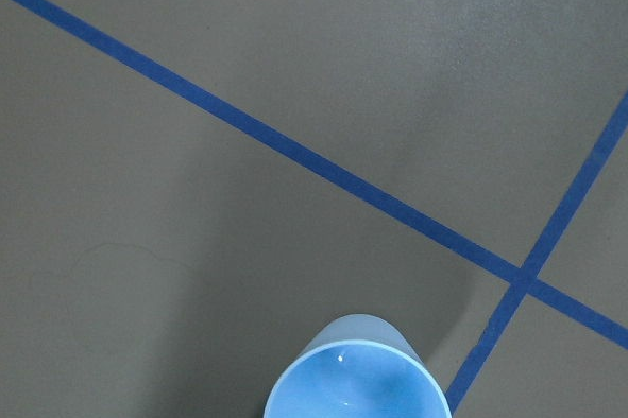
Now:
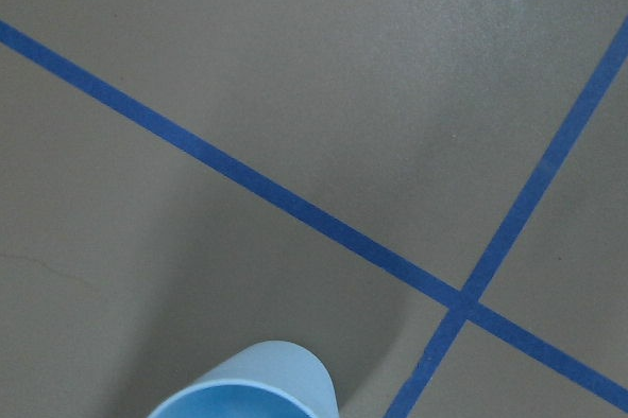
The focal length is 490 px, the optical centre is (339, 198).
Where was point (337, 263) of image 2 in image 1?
[410, 246]
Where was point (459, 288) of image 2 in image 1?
[519, 265]
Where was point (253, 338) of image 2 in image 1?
[336, 313]
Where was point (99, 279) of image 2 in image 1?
[198, 264]
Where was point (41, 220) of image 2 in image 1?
[145, 213]
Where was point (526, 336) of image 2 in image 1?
[579, 307]
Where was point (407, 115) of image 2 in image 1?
[471, 112]
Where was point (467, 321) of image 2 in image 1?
[526, 295]
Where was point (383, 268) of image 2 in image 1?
[451, 250]
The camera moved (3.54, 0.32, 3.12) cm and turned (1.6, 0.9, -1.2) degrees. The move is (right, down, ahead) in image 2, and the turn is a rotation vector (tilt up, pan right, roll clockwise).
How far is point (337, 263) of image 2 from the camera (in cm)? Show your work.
Same point in image 1: (410, 246)
Lens distortion: small
Corrected for the turn = (410, 246) rotated by (-1.6, -0.9, 1.2) degrees = (401, 261)
Shift in x = 401 − 337 = 64 px
Pixels from centre = 401 − 339 = 62 px
Depth = (focal length × move right − pixels from centre × move ahead) / shift = (490 × 3.54 − 62 × 3.12) / 64 = (1734.6 − 193.44) / 64 = 1541.16 / 64 = 24.1 cm
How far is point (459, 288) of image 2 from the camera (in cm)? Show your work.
Same point in image 1: (519, 265)
Lens distortion: small
Corrected for the turn = (519, 265) rotated by (-1.6, -0.9, 1.2) degrees = (509, 282)
Shift in x = 509 − 459 = 50 px
Pixels from centre = 509 − 339 = 170 px
Depth = (focal length × move right − pixels from centre × move ahead) / shift = (490 × 3.54 − 170 × 3.12) / 50 = (1734.6 − 530.4) / 50 = 1204.2 / 50 = 24.1 cm
